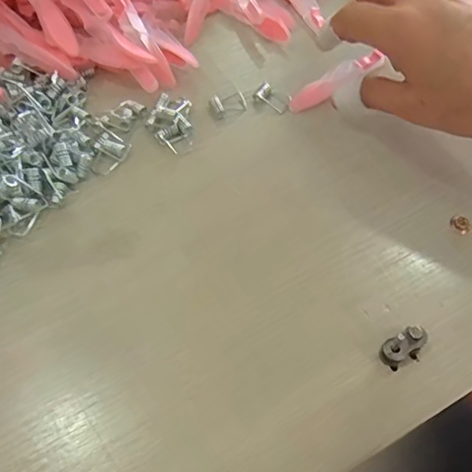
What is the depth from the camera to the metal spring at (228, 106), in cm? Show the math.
Opposite edges: (210, 109), (245, 98)
Actual span across the line of sight ≈ 2.4 cm
Span in pixels = √((245 − 210)² + (109 − 98)²) = 37 px
Focal length ≈ 500 px
Depth = focal length × actual span / span in pixels = 500 × 2.4 / 37 = 32.4 cm
